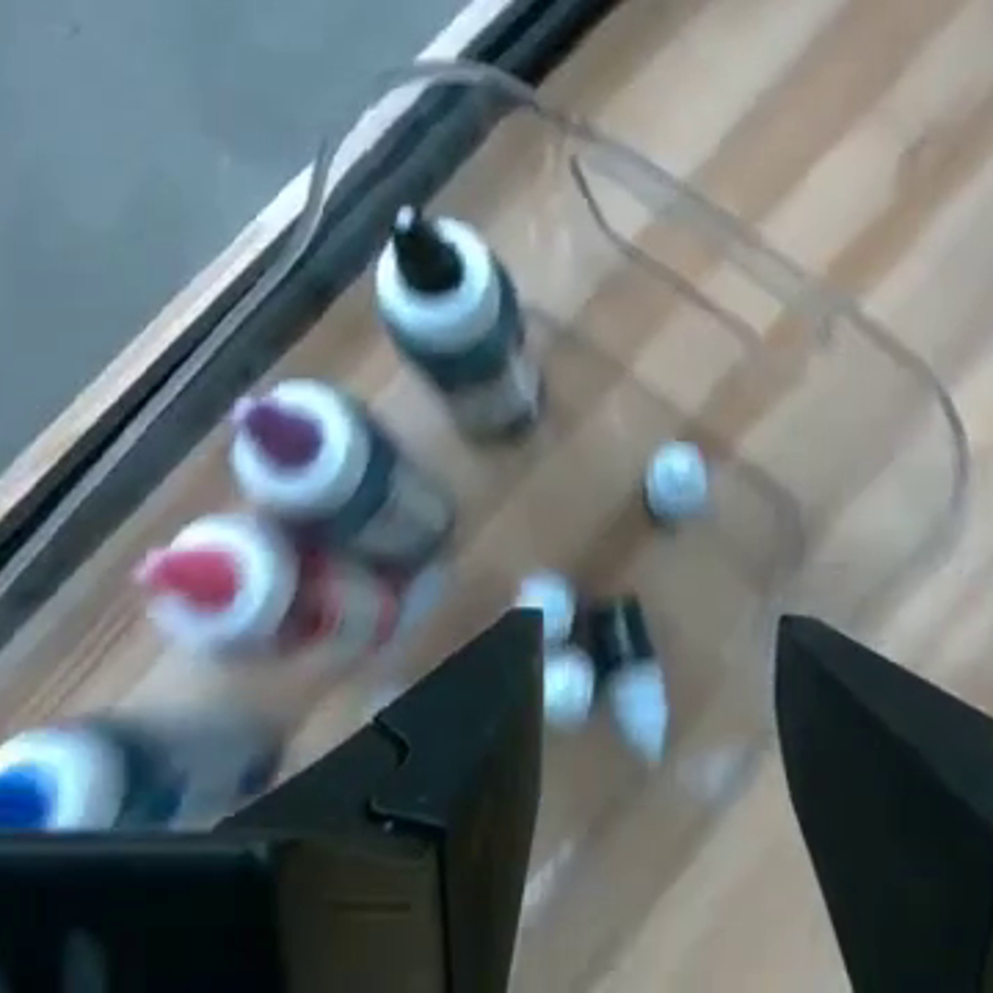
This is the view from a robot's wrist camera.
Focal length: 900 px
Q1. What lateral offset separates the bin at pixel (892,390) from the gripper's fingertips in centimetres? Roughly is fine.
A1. Taken left-right from the claw, the bin at pixel (892,390) is located 9 centimetres right.

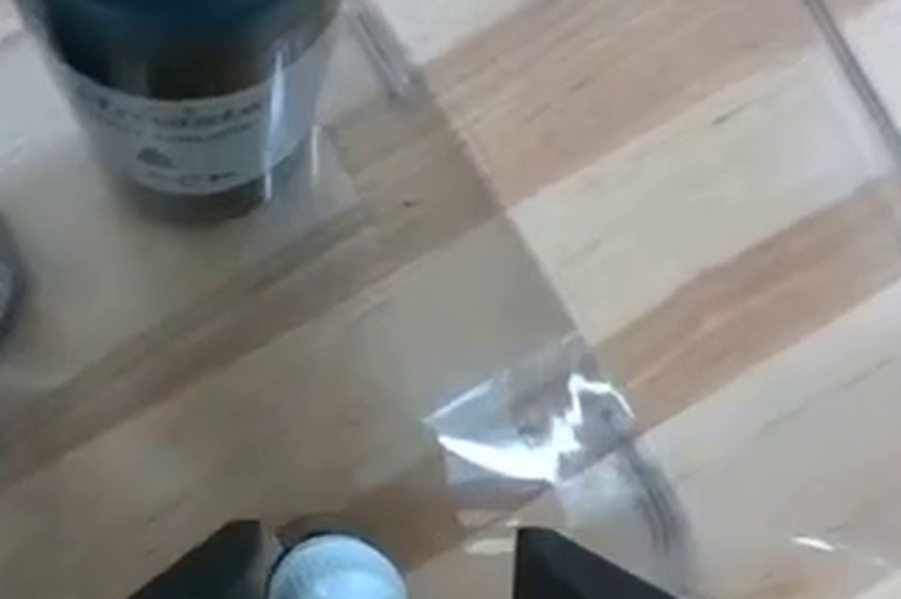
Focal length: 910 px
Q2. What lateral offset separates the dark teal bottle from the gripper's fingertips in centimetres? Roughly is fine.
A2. Taken left-right from the claw, the dark teal bottle is located 2 centimetres left.

